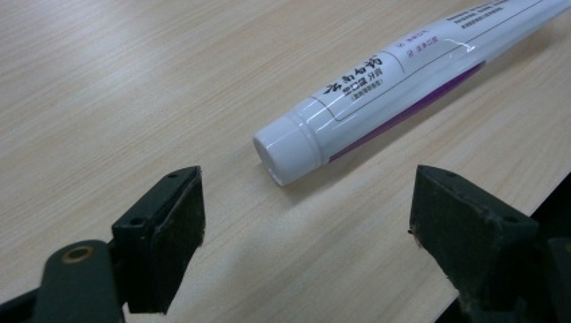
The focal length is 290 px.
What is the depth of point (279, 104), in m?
0.163
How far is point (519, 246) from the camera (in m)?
0.062
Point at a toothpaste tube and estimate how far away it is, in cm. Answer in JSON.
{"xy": [396, 86], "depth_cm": 13.4}
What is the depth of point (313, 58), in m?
0.178
